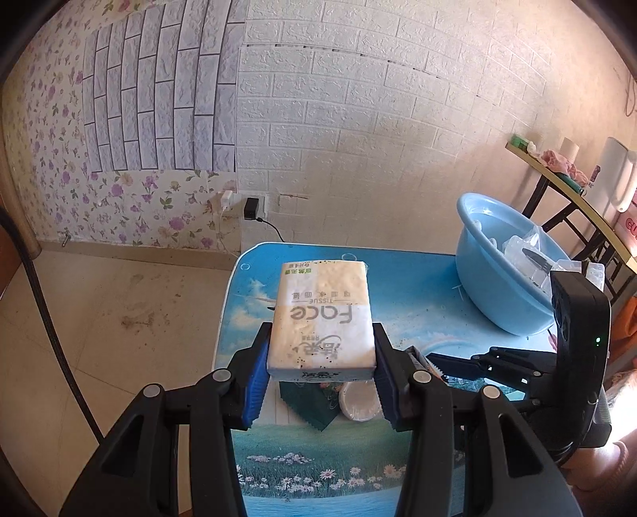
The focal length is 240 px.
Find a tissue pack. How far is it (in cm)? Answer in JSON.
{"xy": [322, 313], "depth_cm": 10.8}
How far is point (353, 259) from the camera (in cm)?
30.3
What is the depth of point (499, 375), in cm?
14.9
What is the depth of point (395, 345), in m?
0.218
